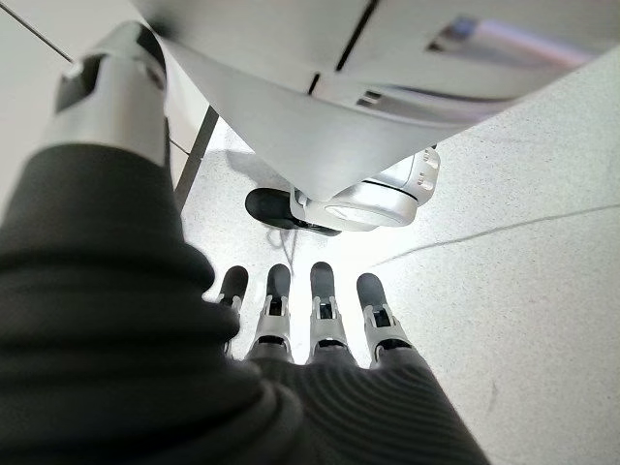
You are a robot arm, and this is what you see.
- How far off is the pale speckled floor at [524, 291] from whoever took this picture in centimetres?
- Around 52.9cm.
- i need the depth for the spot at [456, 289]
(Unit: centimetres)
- Depth: 52.9cm.
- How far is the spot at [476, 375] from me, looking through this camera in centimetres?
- Close to 51.6cm.
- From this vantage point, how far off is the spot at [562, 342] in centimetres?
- That's 52.1cm.
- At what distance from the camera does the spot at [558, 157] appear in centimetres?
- Looks like 55.0cm.
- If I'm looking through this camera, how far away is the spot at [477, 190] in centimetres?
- That's 54.4cm.
